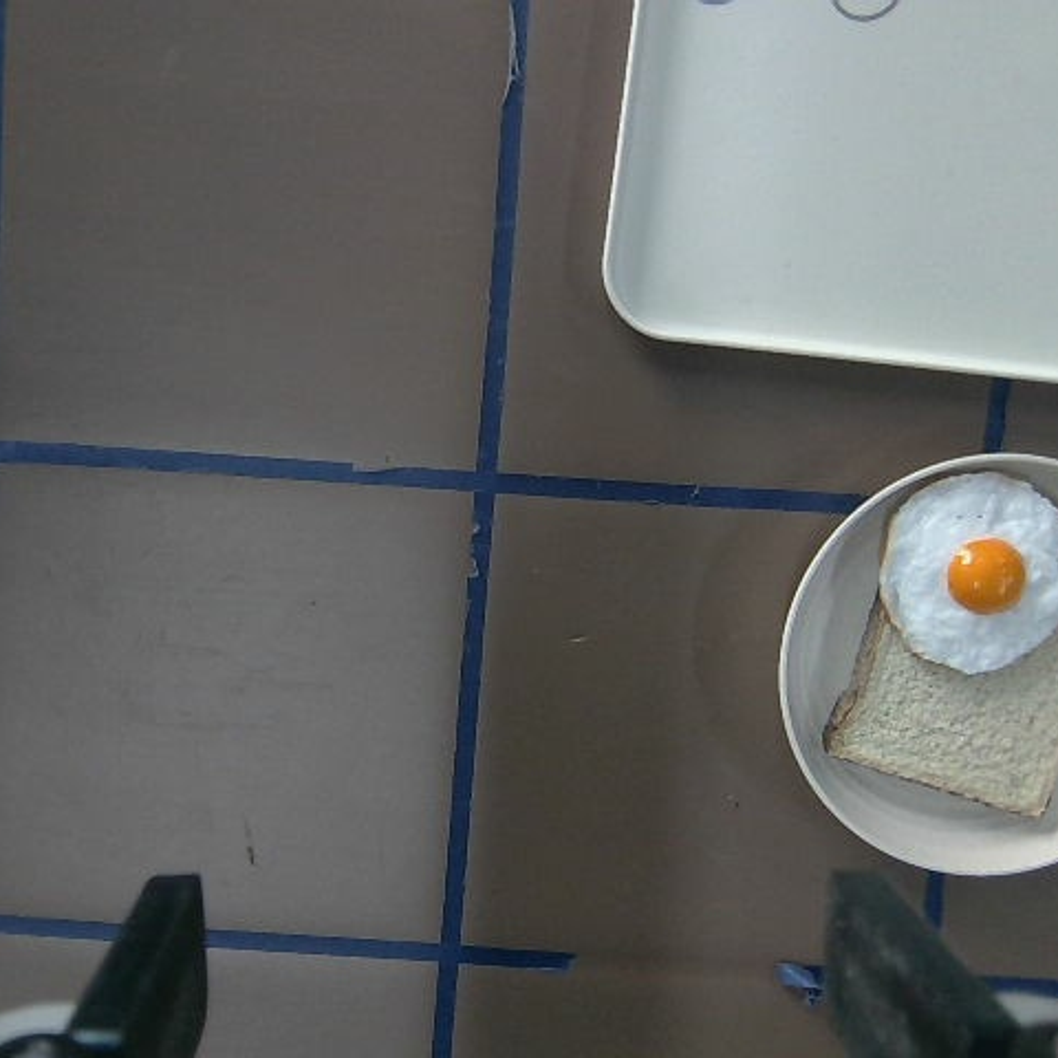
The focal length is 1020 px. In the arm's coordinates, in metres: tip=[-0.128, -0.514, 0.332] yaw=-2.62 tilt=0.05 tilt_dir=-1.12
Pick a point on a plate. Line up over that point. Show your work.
Plate: at (929, 827)
Spot straight below the gripper: (456, 610)
Offset right in the picture ≈ 0.224 m
Offset up in the picture ≈ -0.109 m
Picture right, in the arm's axes = (cos(yaw), sin(yaw)) = (cos(-2.62), sin(-2.62)) = (-0.867, -0.498)
Picture up, in the arm's axes = (-sin(yaw), cos(yaw)) = (0.498, -0.867)
Move = offset right × picture right + offset up × picture up = 0.224 × (-0.867, -0.498) + (-0.109) × (0.498, -0.867) = (-0.248, -0.017) m
New position = tip + move = (-0.128, -0.514) + (-0.248, -0.017) = (-0.376, -0.531) m
Distance to move = √((-0.248)² + (-0.017)²) = 0.249 m
Lined up already (within 0.02 m)? 0.249 ≥ 0.02, so no
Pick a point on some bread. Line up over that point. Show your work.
Bread: at (981, 737)
Spot straight below the gripper: (456, 610)
Offset right in the picture ≈ 0.247 m
Offset up in the picture ≈ -0.064 m
Picture right, in the arm's axes = (cos(yaw), sin(yaw)) = (cos(-2.62), sin(-2.62)) = (-0.867, -0.498)
Picture up, in the arm's axes = (-sin(yaw), cos(yaw)) = (0.498, -0.867)
Move = offset right × picture right + offset up × picture up = 0.247 × (-0.867, -0.498) + (-0.064) × (0.498, -0.867) = (-0.246, -0.068) m
New position = tip + move = (-0.128, -0.514) + (-0.246, -0.068) = (-0.374, -0.582) m
Distance to move = √((-0.246)² + (-0.068)²) = 0.255 m
Lined up already (within 0.02 m)? 0.255 ≥ 0.02, so no
